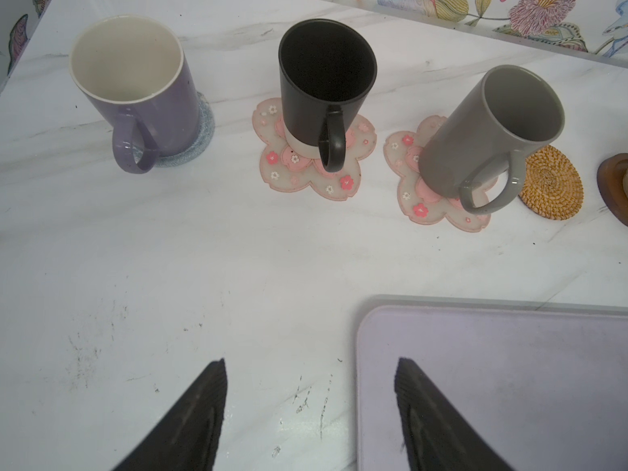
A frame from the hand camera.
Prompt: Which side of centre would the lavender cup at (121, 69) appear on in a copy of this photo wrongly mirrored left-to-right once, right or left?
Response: Right.

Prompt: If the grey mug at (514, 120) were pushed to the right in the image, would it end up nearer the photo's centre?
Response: No.

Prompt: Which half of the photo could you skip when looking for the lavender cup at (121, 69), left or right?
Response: Right.

